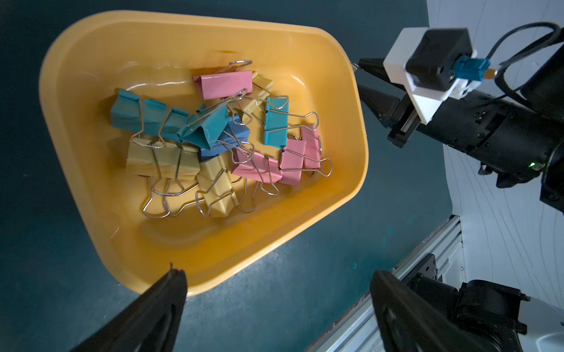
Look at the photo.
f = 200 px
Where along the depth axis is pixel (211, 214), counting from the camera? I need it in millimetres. Roughly 185 mm from the viewpoint.
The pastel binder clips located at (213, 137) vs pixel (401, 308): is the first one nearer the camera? no
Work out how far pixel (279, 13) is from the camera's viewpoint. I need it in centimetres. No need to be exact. Roughly 24 cm.
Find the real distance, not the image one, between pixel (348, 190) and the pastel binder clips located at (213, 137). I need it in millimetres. It comes to 145 mm.
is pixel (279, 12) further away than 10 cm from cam yes
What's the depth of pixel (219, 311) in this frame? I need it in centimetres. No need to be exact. Its depth is about 19 cm.
